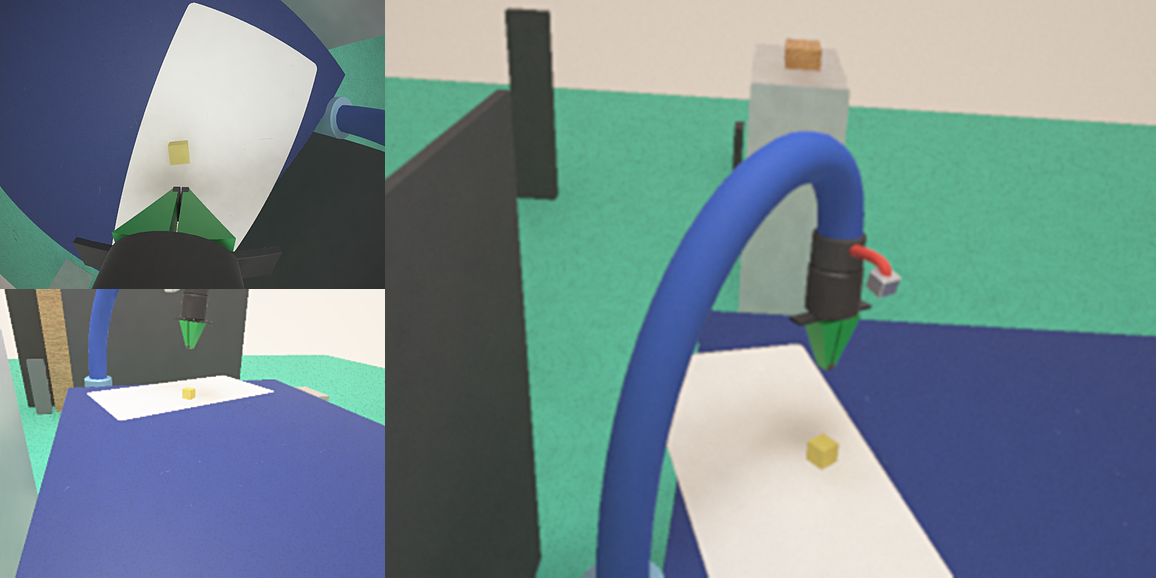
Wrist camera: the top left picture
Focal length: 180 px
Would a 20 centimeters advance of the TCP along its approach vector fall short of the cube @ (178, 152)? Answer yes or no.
No
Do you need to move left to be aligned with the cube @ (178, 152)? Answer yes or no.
Yes
